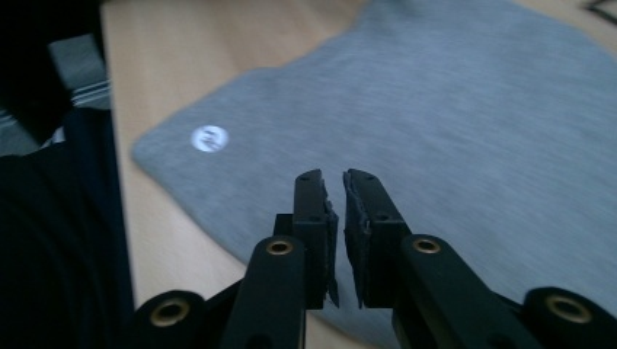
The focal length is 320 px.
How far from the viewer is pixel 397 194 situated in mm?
152

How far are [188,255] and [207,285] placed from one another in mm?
18

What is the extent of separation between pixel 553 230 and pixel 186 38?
0.834 ft

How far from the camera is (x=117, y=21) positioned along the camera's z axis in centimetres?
25.0

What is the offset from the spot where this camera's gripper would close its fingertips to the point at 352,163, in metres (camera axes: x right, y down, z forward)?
(0.015, -0.012, 0.052)

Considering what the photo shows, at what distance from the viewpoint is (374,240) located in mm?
74

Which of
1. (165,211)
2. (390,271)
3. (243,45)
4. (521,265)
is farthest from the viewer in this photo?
(243,45)

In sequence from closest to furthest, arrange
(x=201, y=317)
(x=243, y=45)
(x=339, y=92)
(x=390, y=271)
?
(x=201, y=317) < (x=390, y=271) < (x=339, y=92) < (x=243, y=45)

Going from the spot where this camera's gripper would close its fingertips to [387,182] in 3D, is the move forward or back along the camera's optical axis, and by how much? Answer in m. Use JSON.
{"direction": "forward", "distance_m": 0.044}

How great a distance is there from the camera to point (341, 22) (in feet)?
0.79

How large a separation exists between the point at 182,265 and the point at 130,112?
4.32 inches

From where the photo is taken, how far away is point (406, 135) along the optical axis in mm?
173

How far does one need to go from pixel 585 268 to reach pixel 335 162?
4.57 inches

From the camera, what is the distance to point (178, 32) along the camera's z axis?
238 millimetres

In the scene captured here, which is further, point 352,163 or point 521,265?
point 352,163

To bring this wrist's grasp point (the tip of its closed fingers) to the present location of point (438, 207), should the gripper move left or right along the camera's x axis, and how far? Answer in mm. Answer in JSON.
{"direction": "right", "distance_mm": 52}

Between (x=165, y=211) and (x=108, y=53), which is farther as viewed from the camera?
(x=108, y=53)

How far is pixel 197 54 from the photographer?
224 mm

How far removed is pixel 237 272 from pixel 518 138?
0.16 m

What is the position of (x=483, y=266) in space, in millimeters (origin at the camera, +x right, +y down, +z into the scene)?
(73, 39, 131)

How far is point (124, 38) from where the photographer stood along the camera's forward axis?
237 mm

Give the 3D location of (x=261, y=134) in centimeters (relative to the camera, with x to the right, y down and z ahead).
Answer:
(-2.6, -2.2, 17.9)

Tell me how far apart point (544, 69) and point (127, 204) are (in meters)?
0.26

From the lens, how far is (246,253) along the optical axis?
14.1 centimetres

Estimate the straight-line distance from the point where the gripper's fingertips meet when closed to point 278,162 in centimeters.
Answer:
6.1

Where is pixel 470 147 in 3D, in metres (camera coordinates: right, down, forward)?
(0.086, -0.014, 0.167)

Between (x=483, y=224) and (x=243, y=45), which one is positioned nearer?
(x=483, y=224)
